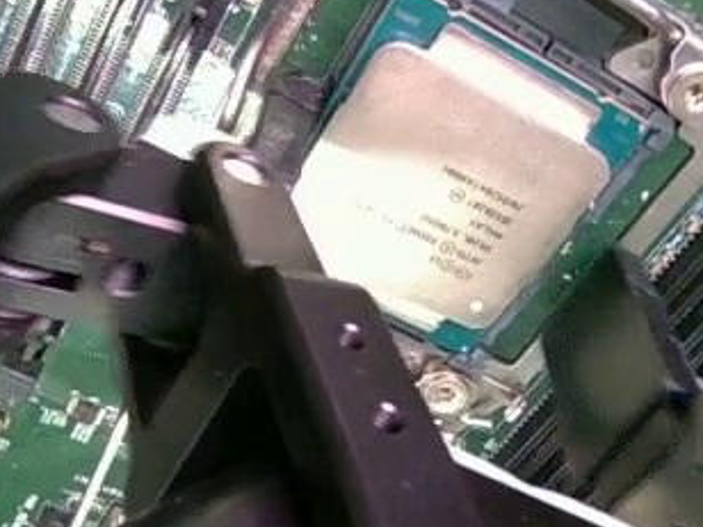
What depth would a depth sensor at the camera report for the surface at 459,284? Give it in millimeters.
155mm.

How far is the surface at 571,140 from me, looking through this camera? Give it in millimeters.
The depth is 135mm.

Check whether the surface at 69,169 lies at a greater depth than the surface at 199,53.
No

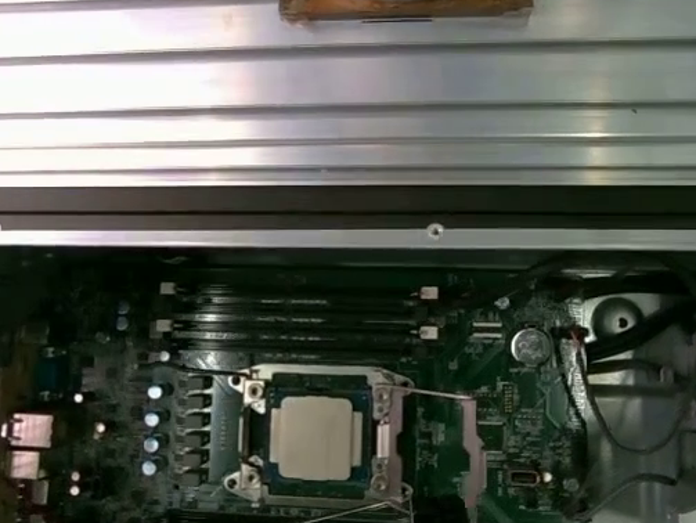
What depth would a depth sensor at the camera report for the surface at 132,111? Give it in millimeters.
327mm.

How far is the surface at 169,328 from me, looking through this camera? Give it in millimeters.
The depth is 303mm.

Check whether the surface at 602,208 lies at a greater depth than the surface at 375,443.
No

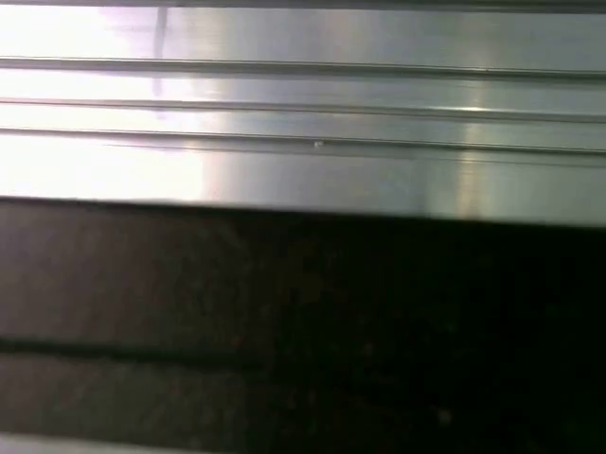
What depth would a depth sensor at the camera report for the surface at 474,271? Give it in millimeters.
171mm.

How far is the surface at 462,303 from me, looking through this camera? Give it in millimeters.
The depth is 171mm.

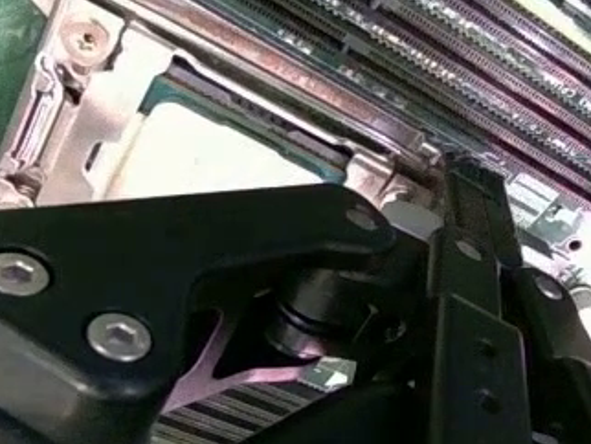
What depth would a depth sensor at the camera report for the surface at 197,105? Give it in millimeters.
146mm.

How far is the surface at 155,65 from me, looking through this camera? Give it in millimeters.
The depth is 141mm.

